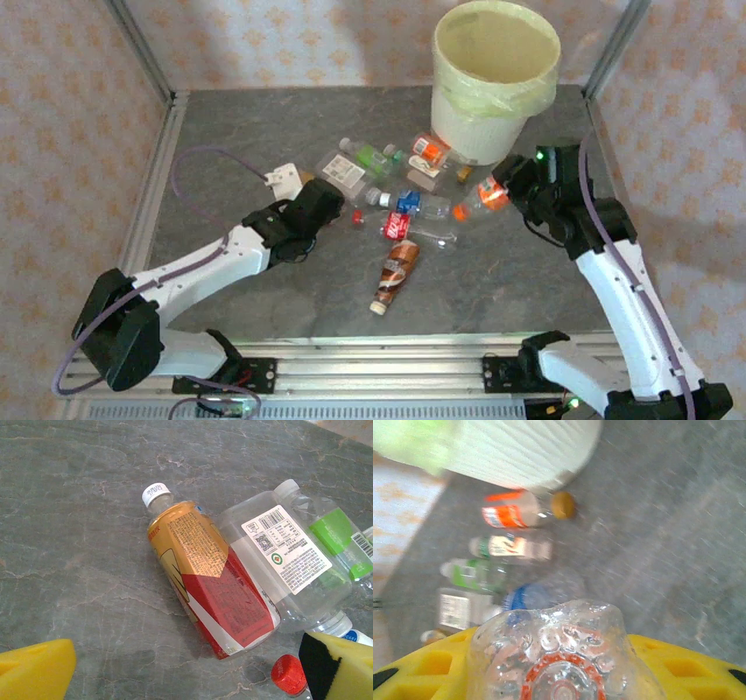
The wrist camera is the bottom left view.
Q: Determine the axial distance between the fingertips and the amber red-labelled bottle at (x=213, y=583).
A: Roughly 9.3 cm.
Q: Determine the axial distance between the fingertips and the red cap at (x=289, y=675).
A: Roughly 6.1 cm.
Q: You're trying to reach the amber red-labelled bottle at (x=213, y=583). Move left or right?
A: Right.
Q: Which horizontal and vertical shift centers the end effector on the red cap at (x=289, y=675)?
A: 8.6 cm right, 9.7 cm down.
